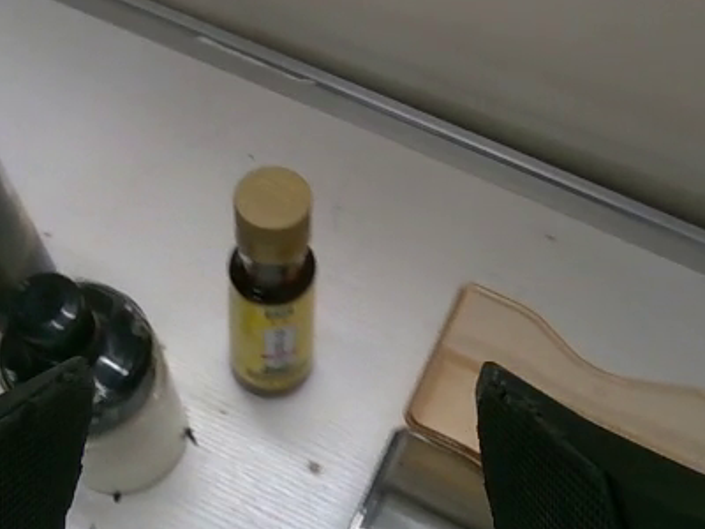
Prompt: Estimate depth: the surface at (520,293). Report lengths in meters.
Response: 0.413 m

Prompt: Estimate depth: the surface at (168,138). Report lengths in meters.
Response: 0.445 m

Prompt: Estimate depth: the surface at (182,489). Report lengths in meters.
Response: 0.333 m

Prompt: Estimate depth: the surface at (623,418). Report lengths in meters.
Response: 0.369 m

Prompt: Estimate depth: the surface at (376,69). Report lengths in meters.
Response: 0.504 m

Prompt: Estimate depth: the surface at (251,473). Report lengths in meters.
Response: 0.341 m

